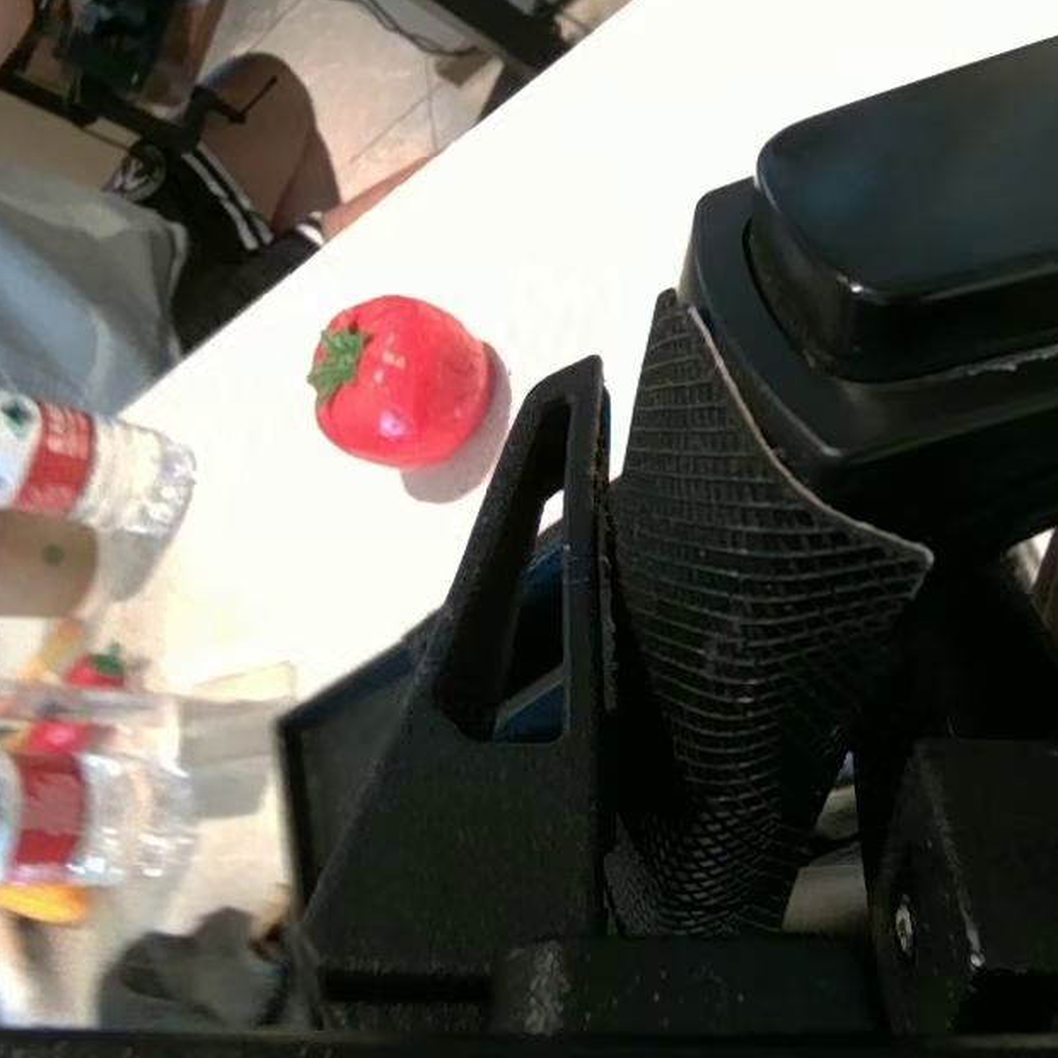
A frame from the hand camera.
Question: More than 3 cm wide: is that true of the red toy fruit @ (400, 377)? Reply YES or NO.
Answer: YES

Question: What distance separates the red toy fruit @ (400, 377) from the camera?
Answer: 0.459 m

